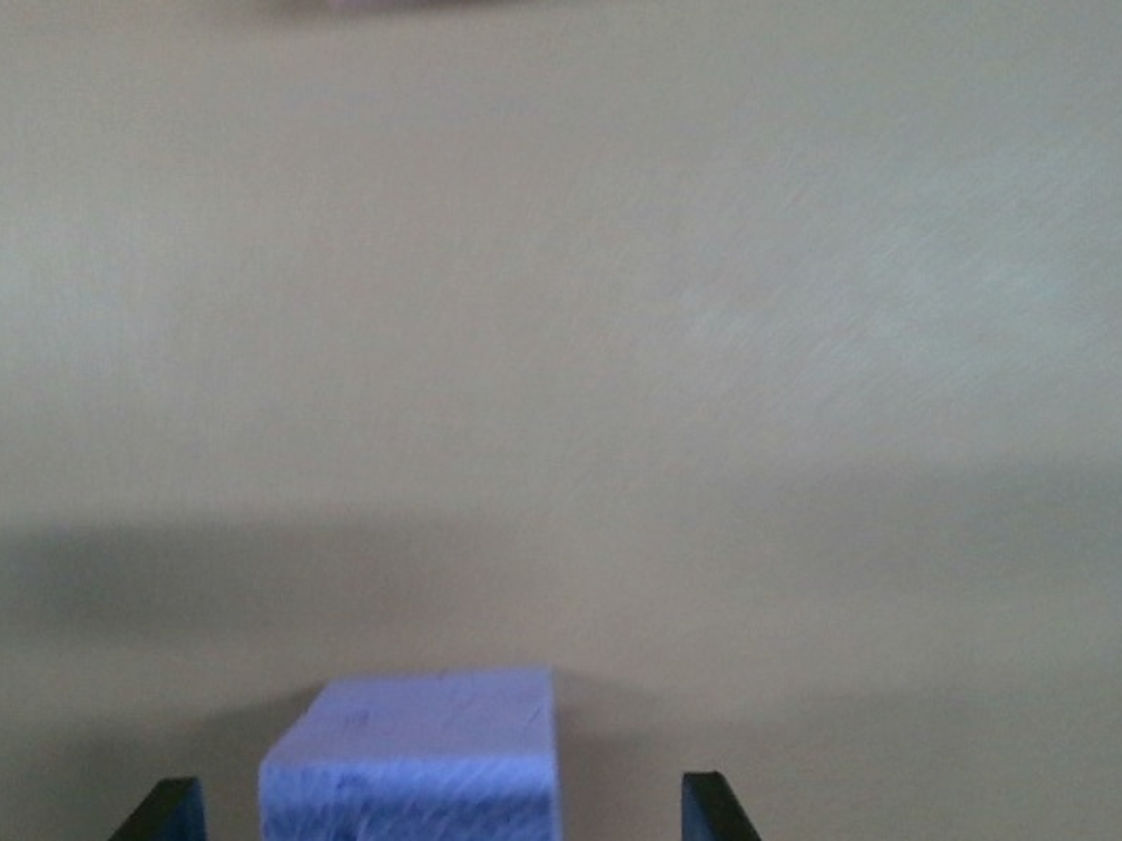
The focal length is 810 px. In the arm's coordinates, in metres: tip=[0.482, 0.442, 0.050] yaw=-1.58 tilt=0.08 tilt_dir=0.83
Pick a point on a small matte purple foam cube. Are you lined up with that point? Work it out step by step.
Small matte purple foam cube: pixel (416, 833)
Spot straight below the gripper: (446, 785)
Offset right in the image: about -0.005 m
Offset up in the image: about -0.007 m
Image right, in the arm's axes = (cos(yaw), sin(yaw)) = (cos(-1.58), sin(-1.58)) = (-0.009, -1.000)
Image up, in the arm's axes = (-sin(yaw), cos(yaw)) = (1.000, -0.009)
Move = offset right * image right + offset up * image up = -0.005 * (-0.009, -1.000) + (-0.007) * (1.000, -0.009) = (-0.007, 0.005) m
Target = tip + move = (0.482, 0.442) + (-0.007, 0.005) = (0.475, 0.447) m
Length of the move = sqrt((-0.007)^2 + 0.005^2) = 0.009 m
Lined up (within 0.02 m)? 0.009 < 0.02, so yes
